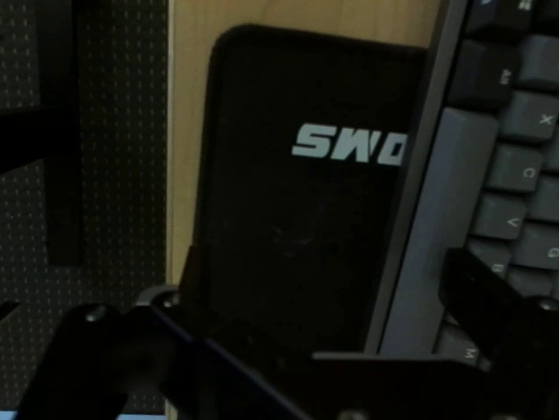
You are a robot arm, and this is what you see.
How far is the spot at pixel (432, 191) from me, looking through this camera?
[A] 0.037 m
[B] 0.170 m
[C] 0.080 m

[B] 0.170 m

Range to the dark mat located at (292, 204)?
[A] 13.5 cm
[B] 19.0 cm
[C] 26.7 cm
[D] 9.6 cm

[B] 19.0 cm

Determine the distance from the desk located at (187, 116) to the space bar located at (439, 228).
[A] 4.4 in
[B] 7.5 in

[A] 4.4 in

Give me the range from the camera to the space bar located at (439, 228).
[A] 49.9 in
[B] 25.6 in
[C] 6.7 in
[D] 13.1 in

[C] 6.7 in

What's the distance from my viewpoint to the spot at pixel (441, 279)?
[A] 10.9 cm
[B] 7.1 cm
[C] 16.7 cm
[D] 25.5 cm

[C] 16.7 cm

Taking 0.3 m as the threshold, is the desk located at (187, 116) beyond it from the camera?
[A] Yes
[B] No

[B] No

